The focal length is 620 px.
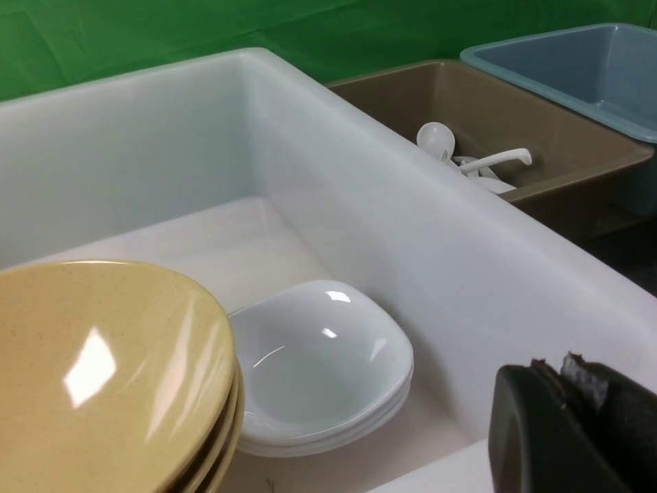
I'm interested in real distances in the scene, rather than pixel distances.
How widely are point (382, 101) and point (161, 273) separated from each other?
1.345 feet

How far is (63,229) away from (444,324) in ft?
1.41

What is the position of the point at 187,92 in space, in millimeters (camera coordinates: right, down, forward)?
(-140, -153, 611)

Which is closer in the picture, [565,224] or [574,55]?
[565,224]

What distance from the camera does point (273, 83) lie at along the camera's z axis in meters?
0.56

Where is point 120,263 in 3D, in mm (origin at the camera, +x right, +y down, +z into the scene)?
(-135, 11, 399)

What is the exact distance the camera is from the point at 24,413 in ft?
1.21

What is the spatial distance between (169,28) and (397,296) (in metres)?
0.39

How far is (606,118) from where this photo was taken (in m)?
0.54

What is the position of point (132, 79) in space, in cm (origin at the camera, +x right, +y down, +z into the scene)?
(-18.8, -16.1, 59.3)

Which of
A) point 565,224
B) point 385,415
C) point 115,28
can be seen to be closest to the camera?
point 385,415

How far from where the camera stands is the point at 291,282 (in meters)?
0.55

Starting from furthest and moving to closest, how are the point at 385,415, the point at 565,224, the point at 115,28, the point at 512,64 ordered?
1. the point at 512,64
2. the point at 115,28
3. the point at 565,224
4. the point at 385,415

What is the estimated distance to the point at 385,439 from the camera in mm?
392

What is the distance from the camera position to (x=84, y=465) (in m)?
0.35

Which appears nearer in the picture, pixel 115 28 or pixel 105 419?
pixel 105 419

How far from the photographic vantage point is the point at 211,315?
34.1 centimetres

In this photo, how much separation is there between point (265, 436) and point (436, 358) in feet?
0.41

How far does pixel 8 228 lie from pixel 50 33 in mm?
195

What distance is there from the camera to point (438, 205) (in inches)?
13.85

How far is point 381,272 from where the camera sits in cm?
44.7

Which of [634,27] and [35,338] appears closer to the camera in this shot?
[35,338]

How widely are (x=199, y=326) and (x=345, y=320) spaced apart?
0.386 ft
